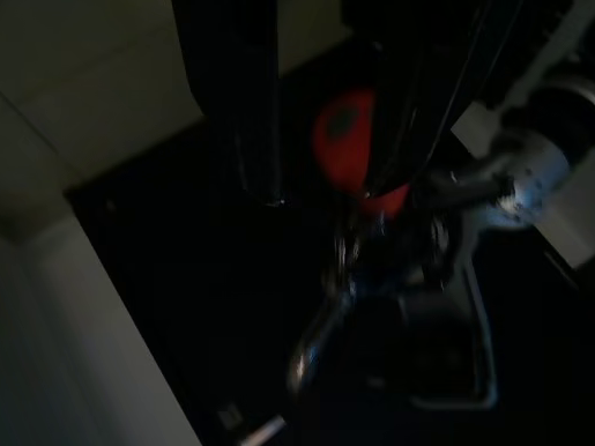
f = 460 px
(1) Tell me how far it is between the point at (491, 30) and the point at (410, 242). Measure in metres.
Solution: 0.178 metres
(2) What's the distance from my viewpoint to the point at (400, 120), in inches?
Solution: 3.2 inches
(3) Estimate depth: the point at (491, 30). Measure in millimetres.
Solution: 68 millimetres
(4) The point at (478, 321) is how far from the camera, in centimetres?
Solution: 25.7 centimetres
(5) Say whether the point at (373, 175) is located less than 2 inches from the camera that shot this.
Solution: Nope
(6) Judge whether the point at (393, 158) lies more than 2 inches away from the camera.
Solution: Yep
